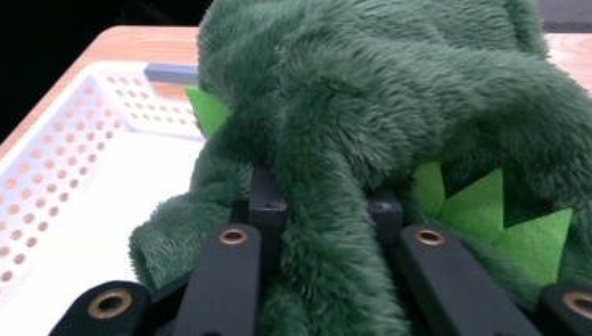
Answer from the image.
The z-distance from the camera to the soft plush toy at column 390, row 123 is 8.0 centimeters.
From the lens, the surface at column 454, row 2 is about 9.3 centimeters away.
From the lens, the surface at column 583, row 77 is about 32.6 centimeters away.
